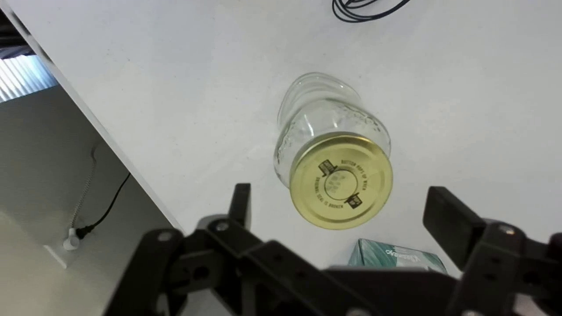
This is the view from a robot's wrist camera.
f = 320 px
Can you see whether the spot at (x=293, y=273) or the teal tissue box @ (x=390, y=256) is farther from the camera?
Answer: teal tissue box @ (x=390, y=256)
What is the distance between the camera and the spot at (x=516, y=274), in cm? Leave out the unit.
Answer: 8.8
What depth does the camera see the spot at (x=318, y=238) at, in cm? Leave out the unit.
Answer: 44.3
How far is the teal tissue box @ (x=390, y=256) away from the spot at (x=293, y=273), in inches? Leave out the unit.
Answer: 14.7
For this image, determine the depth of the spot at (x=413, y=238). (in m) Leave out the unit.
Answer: 0.436
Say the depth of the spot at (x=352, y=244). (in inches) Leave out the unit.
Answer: 17.5
